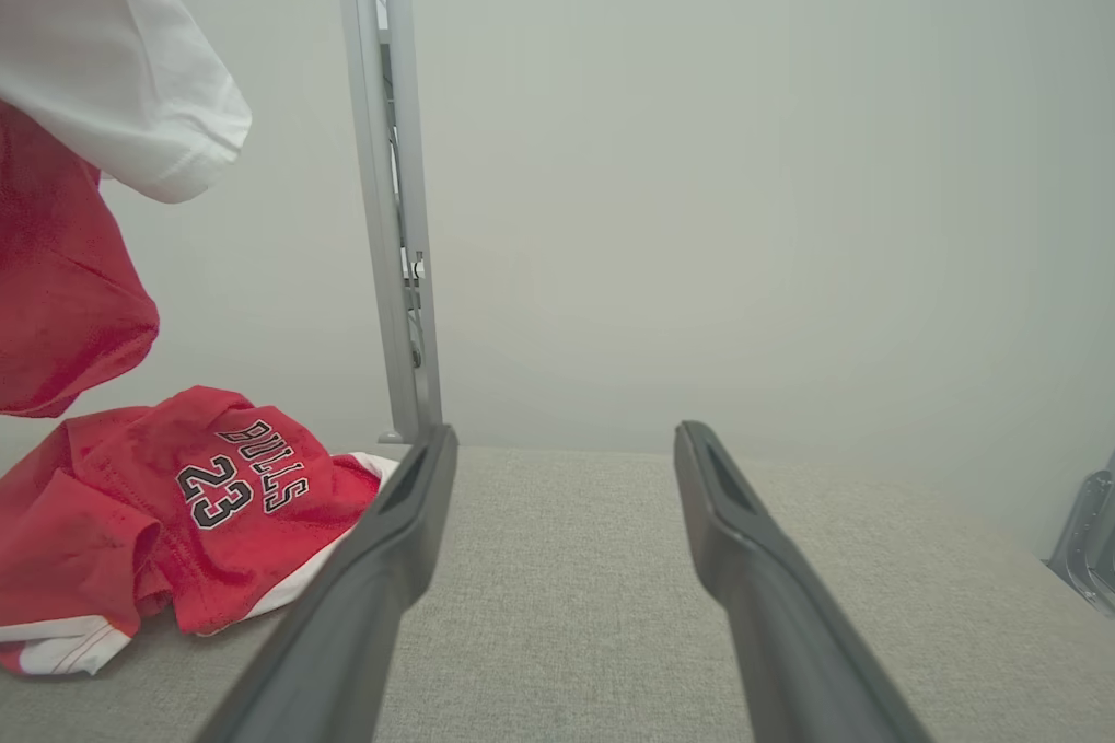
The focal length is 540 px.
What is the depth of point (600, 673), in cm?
25.2
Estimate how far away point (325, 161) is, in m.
0.654
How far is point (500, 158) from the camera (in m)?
0.648
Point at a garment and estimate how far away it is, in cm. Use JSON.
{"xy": [181, 500], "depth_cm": 27.0}
